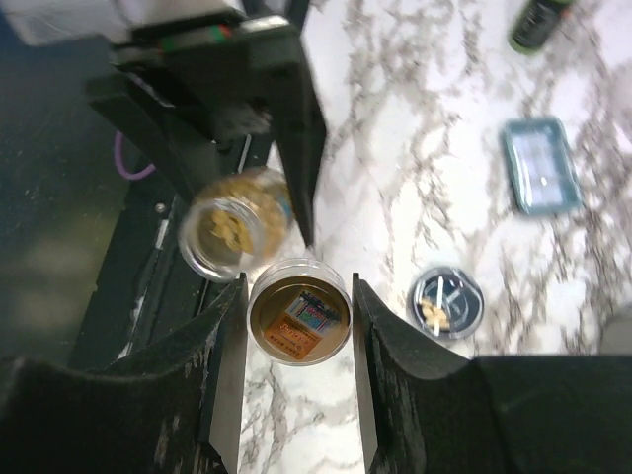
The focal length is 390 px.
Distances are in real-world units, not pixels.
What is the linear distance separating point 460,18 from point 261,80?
47.4cm

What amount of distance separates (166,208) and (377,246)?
25.5cm

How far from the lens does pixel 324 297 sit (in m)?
0.148

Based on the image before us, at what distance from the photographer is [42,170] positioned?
1.610ft

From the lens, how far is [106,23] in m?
0.118

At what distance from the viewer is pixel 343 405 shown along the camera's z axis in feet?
1.313

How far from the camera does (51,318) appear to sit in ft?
1.437

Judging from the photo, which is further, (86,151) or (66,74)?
(66,74)

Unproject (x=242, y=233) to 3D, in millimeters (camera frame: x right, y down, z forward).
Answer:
(-34, -2, 171)

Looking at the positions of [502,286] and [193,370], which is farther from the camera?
[502,286]

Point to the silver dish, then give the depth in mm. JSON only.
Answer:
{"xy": [466, 294], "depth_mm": 406}

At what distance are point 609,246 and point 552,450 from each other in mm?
503

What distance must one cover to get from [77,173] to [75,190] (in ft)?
0.075

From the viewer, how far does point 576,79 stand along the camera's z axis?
0.483 metres

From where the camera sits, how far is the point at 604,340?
0.396 m

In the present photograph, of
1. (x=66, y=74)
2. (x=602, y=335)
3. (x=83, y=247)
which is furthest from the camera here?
(x=66, y=74)

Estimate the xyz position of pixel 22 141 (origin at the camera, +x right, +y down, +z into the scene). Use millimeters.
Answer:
(-390, -128, 504)

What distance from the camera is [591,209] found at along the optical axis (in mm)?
439
